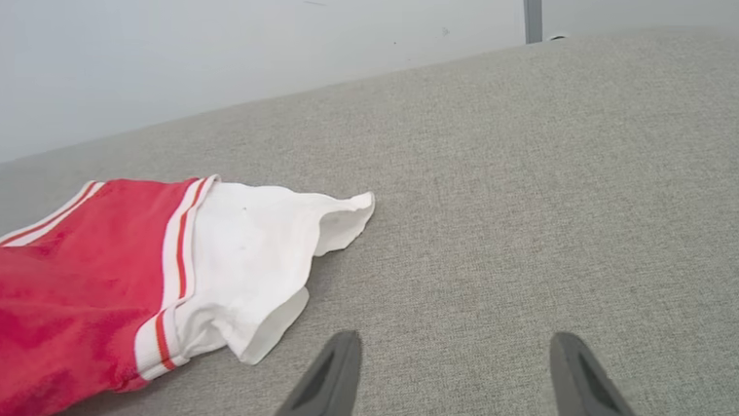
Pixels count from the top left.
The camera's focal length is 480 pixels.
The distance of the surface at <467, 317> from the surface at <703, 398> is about 107 millimetres.
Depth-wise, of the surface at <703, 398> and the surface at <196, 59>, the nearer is the surface at <703, 398>.
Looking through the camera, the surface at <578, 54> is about 401 millimetres away.
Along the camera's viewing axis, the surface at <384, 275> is 257 millimetres out.
